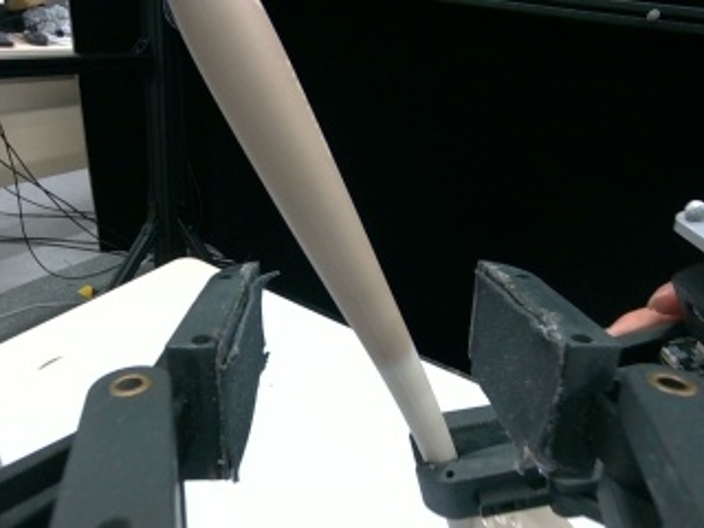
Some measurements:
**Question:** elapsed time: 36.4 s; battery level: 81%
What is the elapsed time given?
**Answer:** 36.4 s

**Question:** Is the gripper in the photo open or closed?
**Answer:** The gripper is open.

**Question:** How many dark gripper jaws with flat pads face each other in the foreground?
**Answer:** There are two gripper jaws.

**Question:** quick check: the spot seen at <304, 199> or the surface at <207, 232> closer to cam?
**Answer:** the spot seen at <304, 199>

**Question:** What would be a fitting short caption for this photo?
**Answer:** Robot gripper near a long, pale rod

